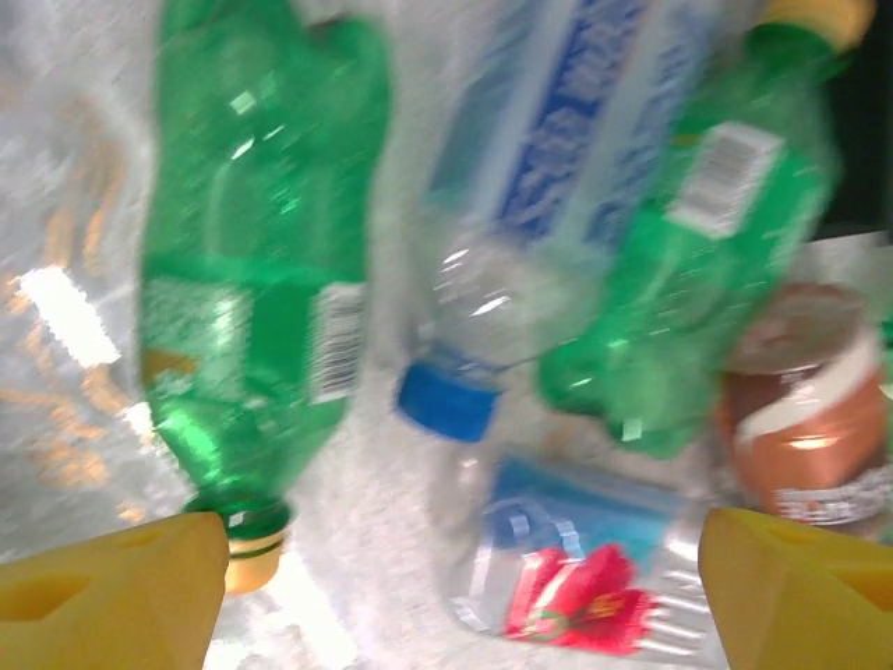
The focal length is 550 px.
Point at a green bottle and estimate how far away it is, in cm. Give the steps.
Pixel: (258, 251)
Endpoints: (142, 261), (366, 277)
Size in pixels = √((366 − 142)² + (277 − 261)²) = 225 px
Actual size ≈ 5.4 cm
Depth = focal length × actual size ÷ size in pixels = 550 × 5.4 ÷ 225 = 13.2 cm
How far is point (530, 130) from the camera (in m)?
0.140
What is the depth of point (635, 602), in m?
0.182
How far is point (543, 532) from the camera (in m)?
0.174
